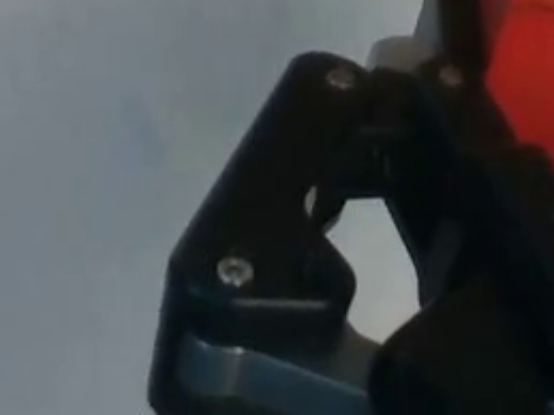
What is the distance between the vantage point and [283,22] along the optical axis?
0.39 meters

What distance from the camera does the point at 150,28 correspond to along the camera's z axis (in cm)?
39.3

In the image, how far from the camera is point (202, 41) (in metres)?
0.40

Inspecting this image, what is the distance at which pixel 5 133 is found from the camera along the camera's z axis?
40.8 cm

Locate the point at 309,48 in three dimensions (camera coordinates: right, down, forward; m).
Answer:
(0.010, -0.049, 0.398)

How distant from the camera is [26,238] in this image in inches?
16.84

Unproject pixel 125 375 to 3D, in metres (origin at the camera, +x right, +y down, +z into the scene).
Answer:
(-0.052, 0.058, 0.458)

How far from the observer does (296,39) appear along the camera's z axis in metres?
0.40

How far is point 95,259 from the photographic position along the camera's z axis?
1.422 feet

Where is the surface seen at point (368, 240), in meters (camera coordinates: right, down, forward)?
(0.031, 0.011, 0.435)

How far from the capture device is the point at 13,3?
0.39m

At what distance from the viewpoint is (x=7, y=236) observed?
42.7 cm
